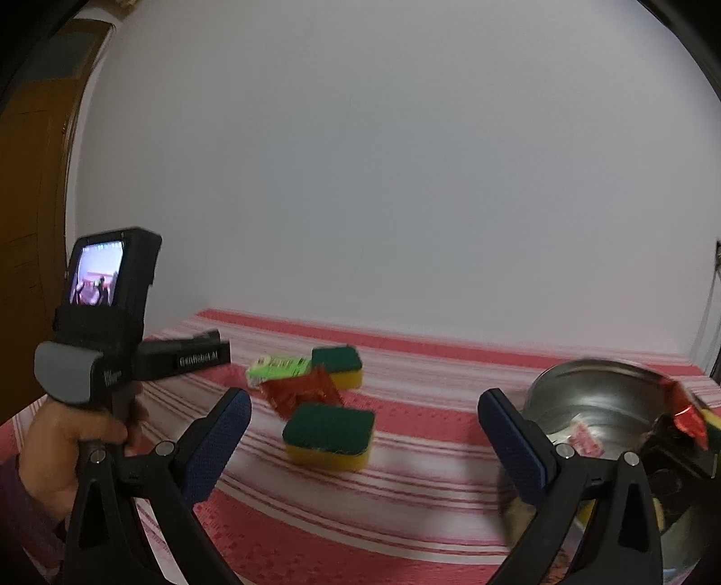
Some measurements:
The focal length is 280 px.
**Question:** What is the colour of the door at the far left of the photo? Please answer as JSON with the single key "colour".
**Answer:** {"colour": "brown"}

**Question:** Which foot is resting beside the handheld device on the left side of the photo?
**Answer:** None; a hand is holding the device.

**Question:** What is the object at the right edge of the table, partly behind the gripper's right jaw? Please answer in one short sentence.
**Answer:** It is a round metal bowl containing several items.

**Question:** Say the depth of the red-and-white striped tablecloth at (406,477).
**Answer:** about 203 millimeters

